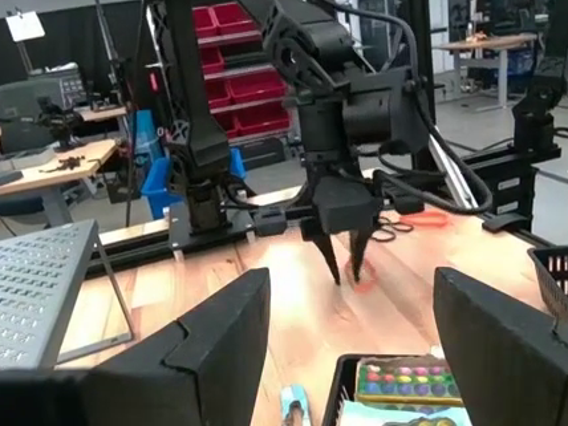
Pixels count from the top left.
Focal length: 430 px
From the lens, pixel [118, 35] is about 374.7cm away.
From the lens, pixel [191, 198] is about 62.9cm away.
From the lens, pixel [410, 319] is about 40.7cm away.
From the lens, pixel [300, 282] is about 51.0cm away.
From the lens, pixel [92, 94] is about 378.8cm away.
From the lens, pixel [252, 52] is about 359.7cm away.
